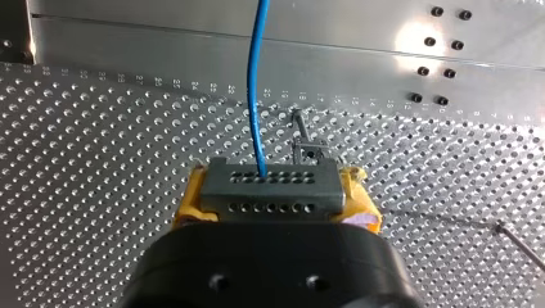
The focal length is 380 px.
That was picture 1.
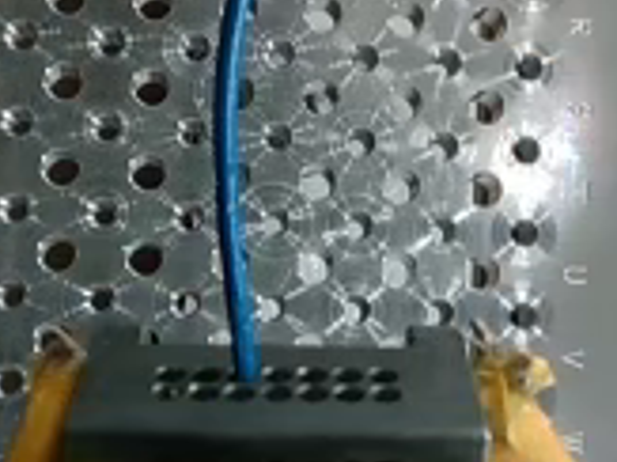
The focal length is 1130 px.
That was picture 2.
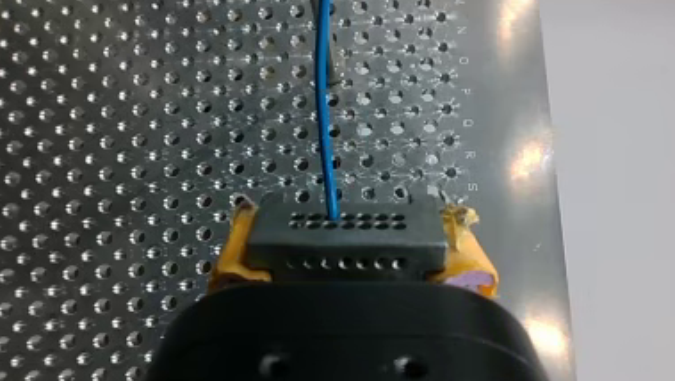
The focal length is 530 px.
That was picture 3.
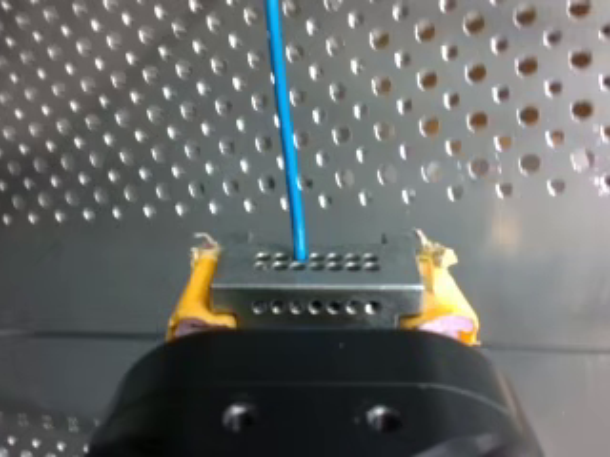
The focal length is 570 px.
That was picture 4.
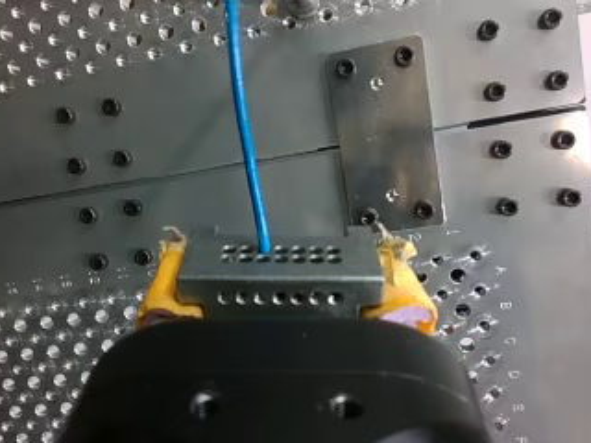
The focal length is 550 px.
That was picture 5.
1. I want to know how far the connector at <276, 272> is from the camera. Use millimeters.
117 mm.
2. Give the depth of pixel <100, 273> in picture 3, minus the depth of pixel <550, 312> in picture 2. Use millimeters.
50 mm.
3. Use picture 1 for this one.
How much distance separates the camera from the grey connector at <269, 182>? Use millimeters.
117 mm.
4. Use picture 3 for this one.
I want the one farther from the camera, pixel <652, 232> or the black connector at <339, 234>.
Pixel <652, 232>.
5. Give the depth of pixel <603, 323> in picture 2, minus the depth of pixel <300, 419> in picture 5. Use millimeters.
205 mm.
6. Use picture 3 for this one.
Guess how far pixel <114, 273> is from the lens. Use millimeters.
322 mm.
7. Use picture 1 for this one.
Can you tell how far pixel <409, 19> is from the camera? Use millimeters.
403 mm.
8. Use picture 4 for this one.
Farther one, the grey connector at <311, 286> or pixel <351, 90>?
Pixel <351, 90>.
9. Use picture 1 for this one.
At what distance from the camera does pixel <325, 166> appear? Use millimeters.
124 mm.
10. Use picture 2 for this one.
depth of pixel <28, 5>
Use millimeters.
267 mm.
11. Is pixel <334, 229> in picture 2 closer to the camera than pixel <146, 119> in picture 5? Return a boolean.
True
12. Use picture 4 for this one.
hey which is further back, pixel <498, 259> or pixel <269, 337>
Pixel <498, 259>.
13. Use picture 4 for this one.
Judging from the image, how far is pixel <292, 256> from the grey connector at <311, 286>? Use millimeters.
12 mm.
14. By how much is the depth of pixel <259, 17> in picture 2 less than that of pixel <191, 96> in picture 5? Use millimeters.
47 mm.
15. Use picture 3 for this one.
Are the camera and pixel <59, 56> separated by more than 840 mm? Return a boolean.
False
